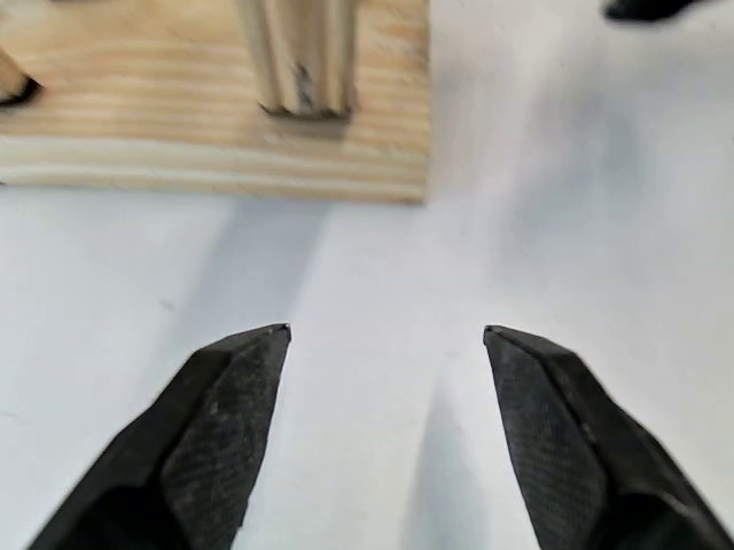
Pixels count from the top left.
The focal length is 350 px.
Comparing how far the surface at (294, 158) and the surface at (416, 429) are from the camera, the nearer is the surface at (416, 429).
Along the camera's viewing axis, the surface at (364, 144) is 15.2 centimetres out.
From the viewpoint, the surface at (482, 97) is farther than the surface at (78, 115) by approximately 3.3 centimetres.
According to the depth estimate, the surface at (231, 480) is 6.8 centimetres from the camera.
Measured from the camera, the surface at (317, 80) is 14.1 centimetres away.
